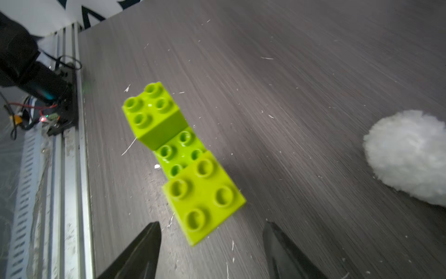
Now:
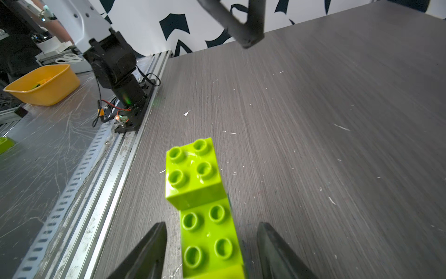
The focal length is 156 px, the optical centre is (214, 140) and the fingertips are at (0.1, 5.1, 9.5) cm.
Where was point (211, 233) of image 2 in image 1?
[185, 153]
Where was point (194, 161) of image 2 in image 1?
[151, 103]
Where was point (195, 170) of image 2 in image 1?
[154, 108]
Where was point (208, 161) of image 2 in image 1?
[163, 97]
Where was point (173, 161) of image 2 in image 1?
[131, 110]
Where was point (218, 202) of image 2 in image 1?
[183, 130]
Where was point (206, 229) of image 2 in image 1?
[180, 152]
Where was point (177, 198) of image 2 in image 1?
[147, 136]
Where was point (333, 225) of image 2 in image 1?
[275, 132]
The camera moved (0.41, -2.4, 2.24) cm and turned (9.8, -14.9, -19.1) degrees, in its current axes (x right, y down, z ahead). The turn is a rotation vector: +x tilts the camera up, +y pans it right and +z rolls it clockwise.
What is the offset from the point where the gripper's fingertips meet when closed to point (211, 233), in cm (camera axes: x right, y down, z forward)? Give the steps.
In image 1: (185, 153)
Lens distortion: small
Without the rotation = (185, 153) rotated by (-9.8, 14.9, 19.1) degrees = (218, 176)
Disparity in y = 176 − 233 = -57 px
Pixels from centre = 176 − 140 = 36 px
Depth = (focal length × move down − pixels from centre × move ahead) ÷ disparity = (156 × (-2.4) − 36 × 2.24) ÷ (-57) = (-374.4 − 80.64) ÷ (-57) = -455.04 ÷ (-57) = 8.0 cm
Right of the camera ≈ -0.1 cm
Down from the camera ≈ 4.4 cm
Offset = (right, down, depth) − fingertips = (-0.1, 4.4, 8.0) − (0.1, 5.1, 9.5) = (-0.2, -0.7, -1.5) cm
Between the fingers? maybe
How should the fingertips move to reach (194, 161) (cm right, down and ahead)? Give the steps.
In image 1: (151, 103)
Lens distortion: small, but non-square pixels can throw off triangulation
Estimated depth ≈ 9.5 cm
Right of the camera = (x − centre x) × depth ÷ focal length = (194 − 214) × 9.5 ÷ 156 = -1.2 cm
Down from the camera = (y − centre y) × depth ÷ focal length = (161 − 140) × 9.5 ÷ 156 = 1.3 cm
Offset = (right, down, depth) − fingertips = (-1.2, 1.3, 9.5) − (0.1, 5.1, 9.5) = (-1.3, -3.8, 0.0) cm
Between the fingers? no
